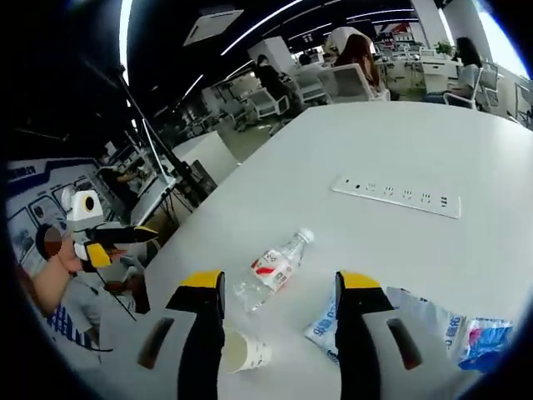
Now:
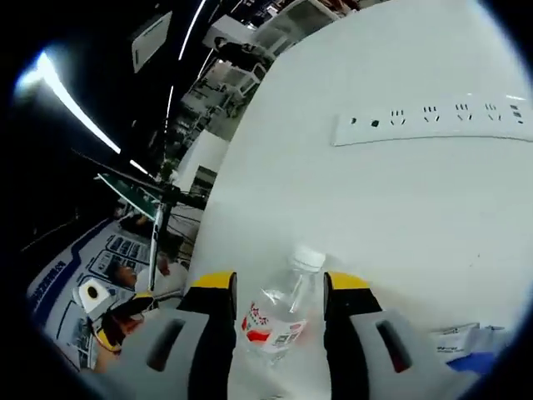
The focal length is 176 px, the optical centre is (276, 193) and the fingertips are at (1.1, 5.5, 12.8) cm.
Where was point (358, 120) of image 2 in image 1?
[349, 181]
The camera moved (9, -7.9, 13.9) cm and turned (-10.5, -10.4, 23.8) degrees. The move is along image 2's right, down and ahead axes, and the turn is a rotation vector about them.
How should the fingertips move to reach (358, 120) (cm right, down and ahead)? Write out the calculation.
Same point in image 1: (349, 181)
Lens distortion: too large to triangulate
Estimated depth ≈ 19.6 cm
Right of the camera ≈ 10.6 cm
Down from the camera ≈ -9.5 cm
From the fingertips = (right, down, depth) - fingertips = (10.6, -9.5, 19.6) - (1.1, 5.5, 12.8) = (9.5, -15.0, 6.8) cm
Between the fingers? no
